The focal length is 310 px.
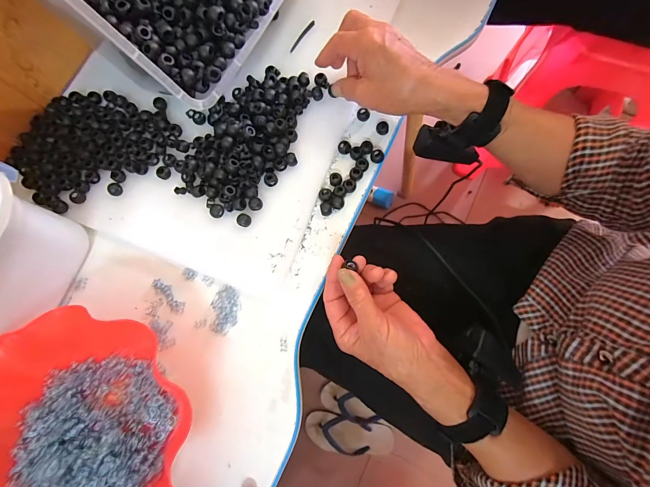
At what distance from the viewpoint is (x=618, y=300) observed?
10.91 inches

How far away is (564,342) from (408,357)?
0.491ft

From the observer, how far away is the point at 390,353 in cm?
27.2

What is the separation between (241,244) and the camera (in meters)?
0.346

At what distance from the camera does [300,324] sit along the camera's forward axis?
0.332 metres

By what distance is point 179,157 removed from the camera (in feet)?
1.211

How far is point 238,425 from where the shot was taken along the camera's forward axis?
30.9 centimetres

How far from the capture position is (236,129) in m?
0.344

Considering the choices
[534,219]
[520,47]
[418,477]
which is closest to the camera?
[534,219]

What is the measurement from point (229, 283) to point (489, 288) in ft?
1.005

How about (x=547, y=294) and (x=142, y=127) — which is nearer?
(x=547, y=294)

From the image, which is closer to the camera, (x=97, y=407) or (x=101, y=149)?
(x=97, y=407)

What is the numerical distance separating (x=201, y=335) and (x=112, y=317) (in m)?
0.109

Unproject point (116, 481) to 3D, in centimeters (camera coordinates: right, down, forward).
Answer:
(-19.0, 21.6, 28.3)

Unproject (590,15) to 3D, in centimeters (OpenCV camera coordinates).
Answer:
(46.3, -39.9, 54.3)

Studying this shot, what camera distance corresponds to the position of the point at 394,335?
0.276 metres

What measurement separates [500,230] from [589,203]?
122 mm

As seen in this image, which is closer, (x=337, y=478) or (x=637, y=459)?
(x=637, y=459)

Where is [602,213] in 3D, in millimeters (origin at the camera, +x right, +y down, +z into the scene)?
(276, -29, 309)

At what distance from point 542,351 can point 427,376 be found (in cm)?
14.8

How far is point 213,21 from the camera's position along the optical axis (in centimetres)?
31.0

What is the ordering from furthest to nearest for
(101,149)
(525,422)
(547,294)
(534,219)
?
(534,219), (101,149), (547,294), (525,422)

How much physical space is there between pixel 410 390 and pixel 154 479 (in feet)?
0.821
